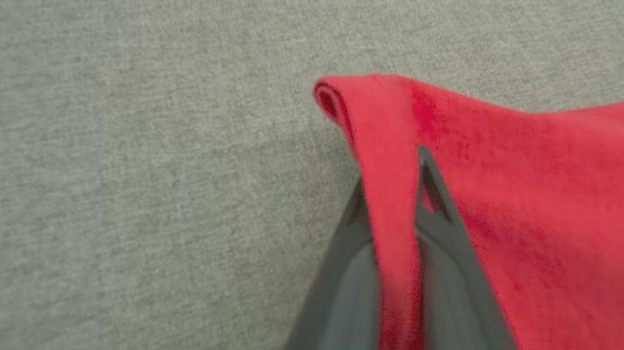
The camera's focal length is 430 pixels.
Q1. Say which is nearer to the lens: the spot at pixel <146, 37> or the spot at pixel <371, 222>.
A1. the spot at pixel <371, 222>

Q2. What's the camera depth reading for the spot at pixel <329, 199>?
A2. 5 inches

Q3. Is the spot at pixel <258, 211> at less than 7.3 inches from the camera?
A3. yes

Q4. What distance separates the spot at pixel <329, 199> from the spot at pixel <526, 100>?
A4. 3 inches

Q5. how far apart the spot at pixel <146, 37> and the spot at pixel <371, 222>
A5. 4 inches

Q6. Let me know the depth of the spot at pixel <106, 137>.
A6. 5 inches

Q7. Give me the range from the camera to the spot at pixel <526, 100>.
A7. 5 inches

Q8. Estimate depth: the spot at pixel <236, 129>.
A8. 5 inches

